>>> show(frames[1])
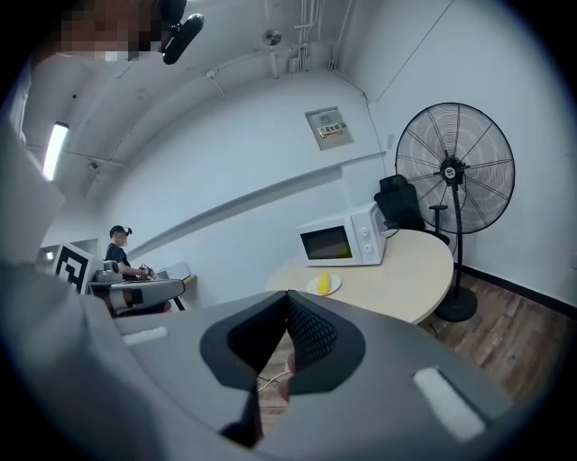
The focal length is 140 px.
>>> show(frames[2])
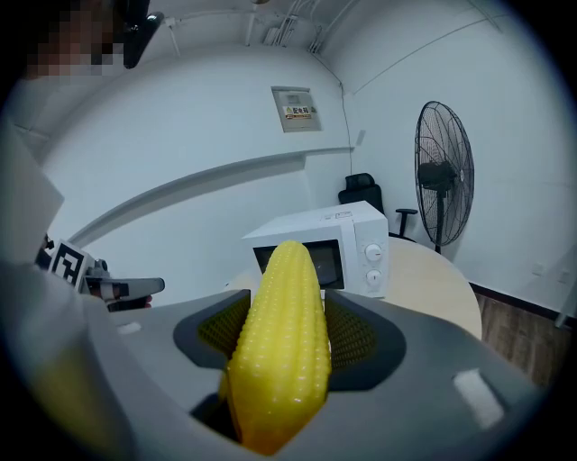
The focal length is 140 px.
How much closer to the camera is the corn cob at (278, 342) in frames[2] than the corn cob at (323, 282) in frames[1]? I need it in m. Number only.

0.47

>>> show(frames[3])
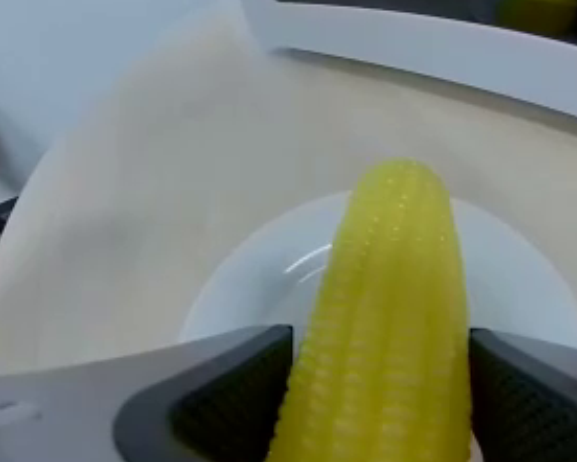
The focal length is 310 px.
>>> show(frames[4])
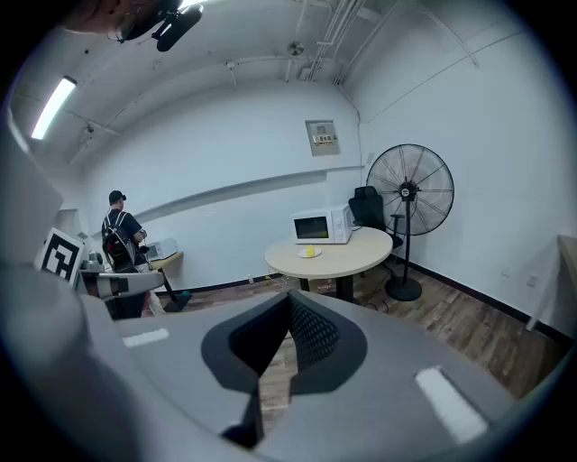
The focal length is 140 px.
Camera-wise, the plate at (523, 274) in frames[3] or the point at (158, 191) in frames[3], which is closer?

plate at (523, 274) in frames[3]

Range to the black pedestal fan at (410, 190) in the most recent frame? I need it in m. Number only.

0.91

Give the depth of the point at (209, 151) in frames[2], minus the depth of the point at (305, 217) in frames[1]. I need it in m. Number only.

-0.71

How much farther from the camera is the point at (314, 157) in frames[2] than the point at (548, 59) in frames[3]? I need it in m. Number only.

1.22

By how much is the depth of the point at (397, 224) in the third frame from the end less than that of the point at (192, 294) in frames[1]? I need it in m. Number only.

0.52

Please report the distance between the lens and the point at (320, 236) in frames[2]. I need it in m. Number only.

0.34

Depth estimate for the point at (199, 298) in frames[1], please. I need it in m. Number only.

1.78

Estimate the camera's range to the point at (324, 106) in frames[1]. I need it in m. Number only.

1.40

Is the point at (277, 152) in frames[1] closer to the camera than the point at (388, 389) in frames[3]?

No

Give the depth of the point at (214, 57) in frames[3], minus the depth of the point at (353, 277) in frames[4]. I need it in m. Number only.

-1.32

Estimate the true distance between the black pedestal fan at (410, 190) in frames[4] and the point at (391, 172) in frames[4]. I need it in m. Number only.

0.23

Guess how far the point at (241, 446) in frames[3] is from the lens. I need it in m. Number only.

0.08

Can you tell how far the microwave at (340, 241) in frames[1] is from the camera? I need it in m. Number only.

0.63

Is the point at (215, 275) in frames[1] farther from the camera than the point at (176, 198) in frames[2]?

Yes

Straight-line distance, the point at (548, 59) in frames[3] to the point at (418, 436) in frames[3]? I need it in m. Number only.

0.17

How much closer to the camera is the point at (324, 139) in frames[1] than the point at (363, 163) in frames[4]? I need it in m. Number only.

0.41

